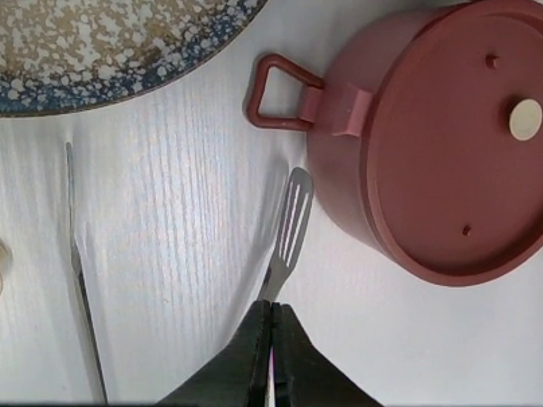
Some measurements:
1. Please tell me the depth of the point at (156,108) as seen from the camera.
271 mm
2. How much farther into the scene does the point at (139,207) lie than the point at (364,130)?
37 mm
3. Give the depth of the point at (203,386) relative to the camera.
84 mm
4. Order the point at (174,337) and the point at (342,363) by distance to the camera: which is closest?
The point at (174,337)
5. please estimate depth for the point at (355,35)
297 mm
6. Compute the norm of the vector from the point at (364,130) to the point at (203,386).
179 mm
